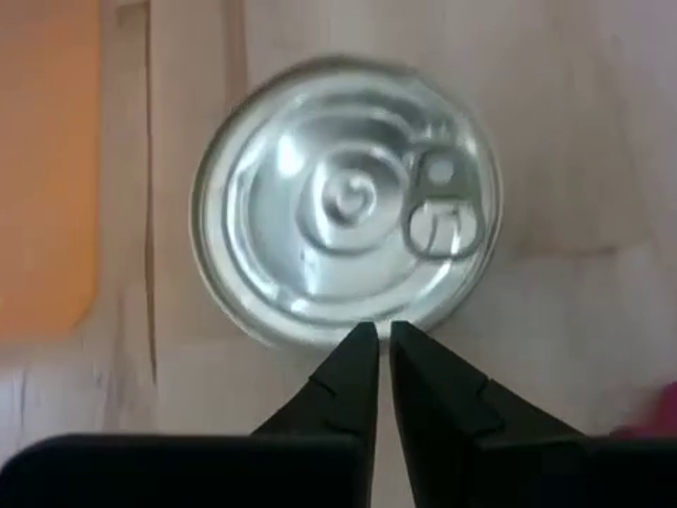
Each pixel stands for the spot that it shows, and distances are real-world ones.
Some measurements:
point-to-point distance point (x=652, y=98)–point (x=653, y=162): 0.9 inches.
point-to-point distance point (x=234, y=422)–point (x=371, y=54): 5.8 inches.
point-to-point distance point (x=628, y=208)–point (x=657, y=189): 0.5 inches.
